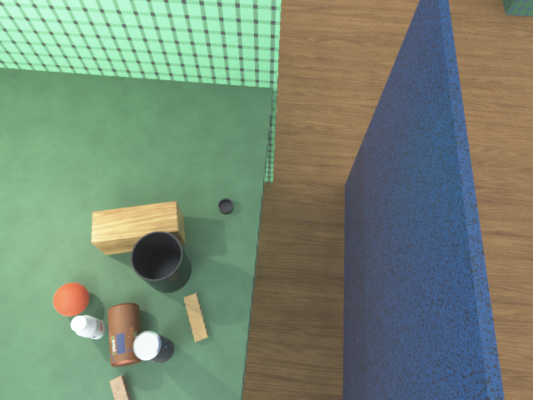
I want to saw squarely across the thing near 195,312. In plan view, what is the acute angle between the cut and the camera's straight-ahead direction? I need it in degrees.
~71 deg
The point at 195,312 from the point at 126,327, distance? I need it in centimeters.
~15 cm
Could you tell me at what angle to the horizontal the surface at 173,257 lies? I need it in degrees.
~0 deg
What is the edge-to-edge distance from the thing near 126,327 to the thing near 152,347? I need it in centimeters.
~1 cm
